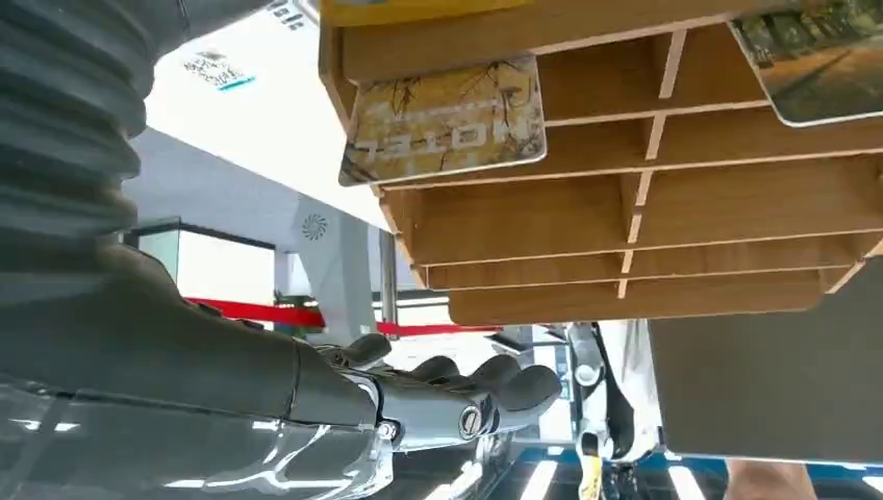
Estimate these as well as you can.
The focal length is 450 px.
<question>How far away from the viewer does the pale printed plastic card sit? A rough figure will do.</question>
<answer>About 13 centimetres</answer>
